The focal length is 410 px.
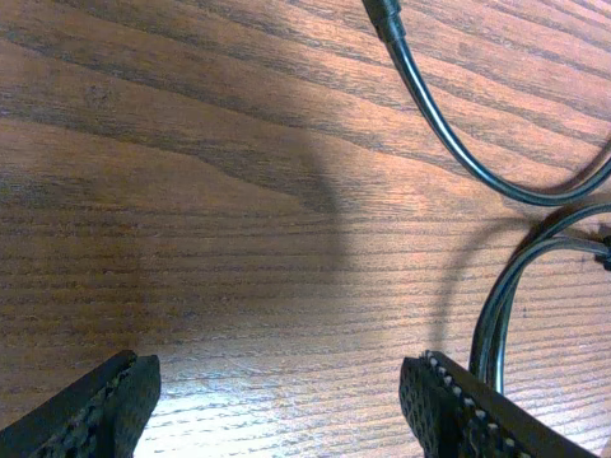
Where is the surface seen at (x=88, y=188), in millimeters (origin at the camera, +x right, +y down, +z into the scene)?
(-52, -10, 96)

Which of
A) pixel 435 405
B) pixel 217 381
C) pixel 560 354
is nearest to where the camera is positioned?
pixel 435 405

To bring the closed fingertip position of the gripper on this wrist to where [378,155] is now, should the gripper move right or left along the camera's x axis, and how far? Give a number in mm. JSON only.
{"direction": "right", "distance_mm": 29}

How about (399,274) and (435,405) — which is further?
(399,274)

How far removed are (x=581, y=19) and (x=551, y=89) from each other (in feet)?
0.115

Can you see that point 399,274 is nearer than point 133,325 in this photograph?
No

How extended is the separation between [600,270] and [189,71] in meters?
0.183

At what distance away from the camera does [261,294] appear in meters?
0.115

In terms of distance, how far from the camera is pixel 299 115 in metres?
0.119

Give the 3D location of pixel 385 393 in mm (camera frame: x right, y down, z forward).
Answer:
(25, 53, 135)

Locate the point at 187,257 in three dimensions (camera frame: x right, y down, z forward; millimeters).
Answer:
(-31, 7, 106)

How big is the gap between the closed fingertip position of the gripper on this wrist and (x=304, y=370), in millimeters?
29

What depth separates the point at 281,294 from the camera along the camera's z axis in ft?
0.387

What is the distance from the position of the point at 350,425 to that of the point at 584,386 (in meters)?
0.115

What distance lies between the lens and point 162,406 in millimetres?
104

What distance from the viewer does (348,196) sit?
0.127m

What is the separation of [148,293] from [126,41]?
0.206 ft

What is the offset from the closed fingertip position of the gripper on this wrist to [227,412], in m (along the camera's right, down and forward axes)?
(-0.015, 0.017, 0.017)

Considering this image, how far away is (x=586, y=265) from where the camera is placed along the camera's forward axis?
17.7 centimetres

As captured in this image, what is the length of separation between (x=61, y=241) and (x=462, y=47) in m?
0.140

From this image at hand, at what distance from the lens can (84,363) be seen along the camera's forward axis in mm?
96

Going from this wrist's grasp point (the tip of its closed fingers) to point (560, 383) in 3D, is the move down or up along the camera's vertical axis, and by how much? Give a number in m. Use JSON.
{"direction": "down", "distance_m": 0.029}

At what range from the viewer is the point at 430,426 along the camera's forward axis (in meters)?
0.090

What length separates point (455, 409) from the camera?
0.079m

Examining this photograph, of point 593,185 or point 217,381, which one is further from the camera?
point 593,185

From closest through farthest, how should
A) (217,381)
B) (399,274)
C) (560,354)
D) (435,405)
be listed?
(435,405) < (217,381) < (399,274) < (560,354)
